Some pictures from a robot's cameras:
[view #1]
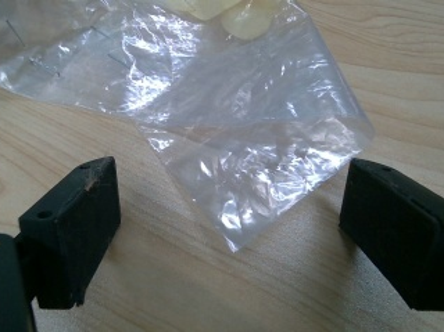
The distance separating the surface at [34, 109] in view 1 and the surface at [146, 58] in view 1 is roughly 5.3 cm.
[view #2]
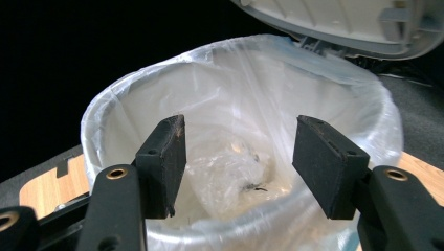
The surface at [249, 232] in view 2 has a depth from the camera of 9.7 cm.
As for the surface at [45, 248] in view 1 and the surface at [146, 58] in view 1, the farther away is the surface at [146, 58] in view 1.
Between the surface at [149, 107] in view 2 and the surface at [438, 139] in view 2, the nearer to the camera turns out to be the surface at [149, 107] in view 2.
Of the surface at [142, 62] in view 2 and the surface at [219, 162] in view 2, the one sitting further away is the surface at [142, 62] in view 2.
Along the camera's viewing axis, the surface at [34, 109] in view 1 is 12.0 cm out.
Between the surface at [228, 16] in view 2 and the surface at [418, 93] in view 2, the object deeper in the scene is the surface at [418, 93] in view 2.
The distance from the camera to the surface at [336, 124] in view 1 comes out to 12.2 cm.
